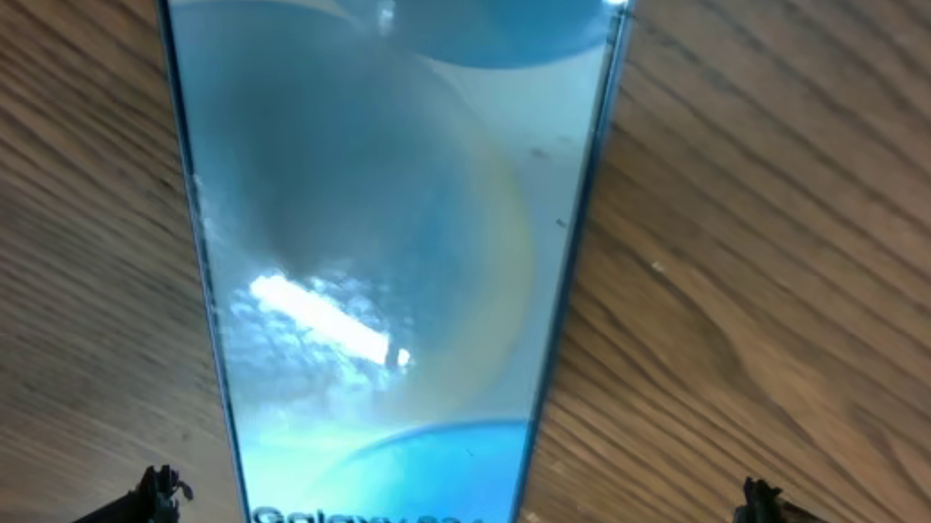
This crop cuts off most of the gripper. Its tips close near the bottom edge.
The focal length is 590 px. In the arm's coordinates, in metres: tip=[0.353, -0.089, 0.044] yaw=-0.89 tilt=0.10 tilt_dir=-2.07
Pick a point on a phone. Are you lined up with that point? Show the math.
Phone: pixel (396, 107)
Going straight down, the gripper lands at: (452, 365)
Error right in the picture ~ -0.009 m
Error up in the picture ~ 0.057 m
Picture right, in the arm's axes = (cos(yaw), sin(yaw)) = (cos(-0.89), sin(-0.89)) = (0.629, -0.777)
Picture up, in the arm's axes = (-sin(yaw), cos(yaw)) = (0.777, 0.629)
Move = error right * picture right + error up * picture up = -0.009 * (0.629, -0.777) + 0.057 * (0.777, 0.629) = (0.039, 0.043) m
Target = tip + move = (0.353, -0.089) + (0.039, 0.043) = (0.392, -0.046) m
Distance to move = sqrt(0.039**2 + 0.043**2) = 0.058 m
Lined up (within 0.02 m)? 0.058 >= 0.02, so no
